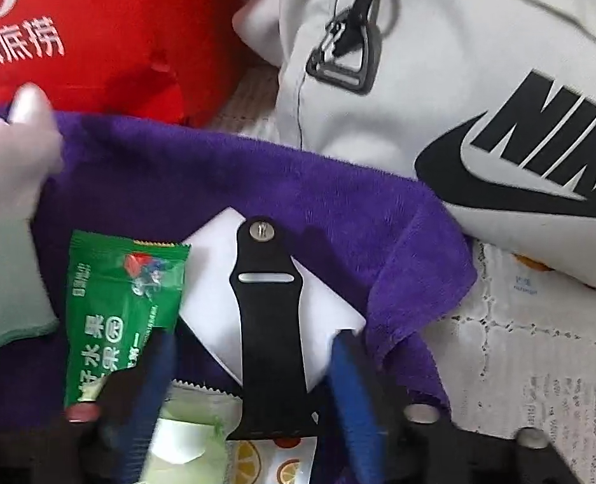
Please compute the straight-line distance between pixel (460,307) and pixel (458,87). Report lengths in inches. 4.1 inches
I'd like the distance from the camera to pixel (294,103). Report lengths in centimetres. 19.1 centimetres
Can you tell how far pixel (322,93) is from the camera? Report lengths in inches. 6.9 inches
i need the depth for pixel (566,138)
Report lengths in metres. 0.132 metres
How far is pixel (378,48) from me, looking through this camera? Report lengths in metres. 0.152 metres
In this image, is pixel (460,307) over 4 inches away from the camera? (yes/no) yes
